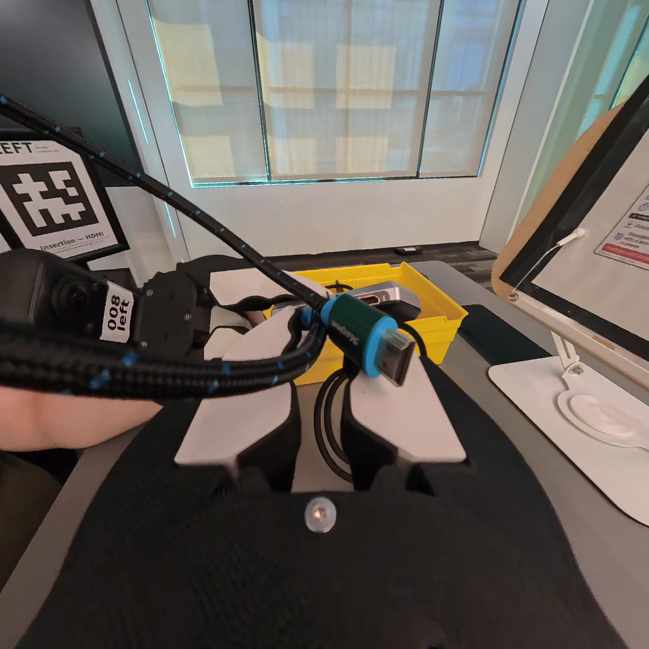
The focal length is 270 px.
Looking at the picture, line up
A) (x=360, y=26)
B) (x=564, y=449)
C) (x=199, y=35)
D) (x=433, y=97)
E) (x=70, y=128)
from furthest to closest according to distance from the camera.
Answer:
(x=433, y=97) > (x=360, y=26) > (x=199, y=35) > (x=70, y=128) > (x=564, y=449)

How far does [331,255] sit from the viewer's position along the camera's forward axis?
307.8 centimetres

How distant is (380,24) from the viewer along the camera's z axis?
2215 millimetres

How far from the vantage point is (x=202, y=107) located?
2.254 metres

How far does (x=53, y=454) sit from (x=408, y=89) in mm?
3328

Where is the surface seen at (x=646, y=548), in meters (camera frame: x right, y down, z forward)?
(0.284, 0.197, 0.240)

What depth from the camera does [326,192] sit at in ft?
8.961

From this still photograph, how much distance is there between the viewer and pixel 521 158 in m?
2.693

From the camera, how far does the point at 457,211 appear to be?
10.200 feet

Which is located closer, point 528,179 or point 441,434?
point 441,434

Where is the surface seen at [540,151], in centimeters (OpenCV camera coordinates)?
(200.5, -160.3, 252.9)

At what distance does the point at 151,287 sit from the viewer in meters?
0.208

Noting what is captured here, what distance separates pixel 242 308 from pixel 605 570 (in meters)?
0.370

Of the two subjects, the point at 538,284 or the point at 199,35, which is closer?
the point at 538,284

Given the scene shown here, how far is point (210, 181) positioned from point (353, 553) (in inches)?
119.15

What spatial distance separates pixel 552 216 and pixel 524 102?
11.232ft

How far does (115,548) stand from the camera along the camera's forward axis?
49 millimetres

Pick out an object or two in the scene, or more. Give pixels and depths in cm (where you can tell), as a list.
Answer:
- white stand (561,403): 36.3 cm
- black braided HDMI cable (175,372)
- thin black cable (317,421)
- yellow bin (438,316)
